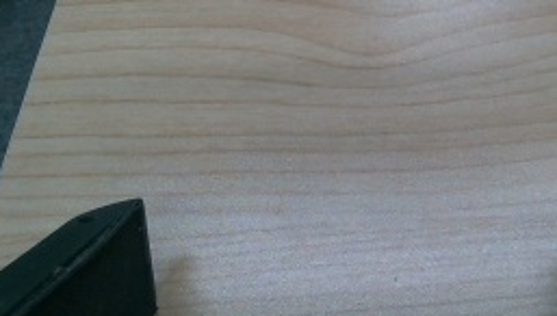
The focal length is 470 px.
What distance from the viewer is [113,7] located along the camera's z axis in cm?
14.3

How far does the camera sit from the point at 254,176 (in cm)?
11.0

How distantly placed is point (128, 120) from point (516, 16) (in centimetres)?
10.7

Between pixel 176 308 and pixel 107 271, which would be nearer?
pixel 107 271

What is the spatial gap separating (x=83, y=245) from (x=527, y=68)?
109 mm

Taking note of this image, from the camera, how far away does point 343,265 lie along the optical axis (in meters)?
0.097

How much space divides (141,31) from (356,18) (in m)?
0.059

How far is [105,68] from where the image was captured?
132mm

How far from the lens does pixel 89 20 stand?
0.465 feet

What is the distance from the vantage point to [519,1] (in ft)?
0.421

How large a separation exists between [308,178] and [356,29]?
47 millimetres

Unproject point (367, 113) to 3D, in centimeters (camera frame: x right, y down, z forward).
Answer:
(2.2, -1.1, 11.5)

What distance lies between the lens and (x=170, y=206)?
4.28 inches

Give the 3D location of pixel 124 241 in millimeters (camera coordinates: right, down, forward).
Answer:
(-24, 13, 78)

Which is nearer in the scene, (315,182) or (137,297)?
(137,297)

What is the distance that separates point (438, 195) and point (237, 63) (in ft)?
0.204

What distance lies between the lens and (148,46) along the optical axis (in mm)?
134

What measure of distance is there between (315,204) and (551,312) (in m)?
0.054

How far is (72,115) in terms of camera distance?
125mm

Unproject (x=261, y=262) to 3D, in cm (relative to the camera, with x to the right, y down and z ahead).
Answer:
(-0.3, 2.2, 9.9)

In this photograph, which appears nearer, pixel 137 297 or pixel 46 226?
pixel 137 297
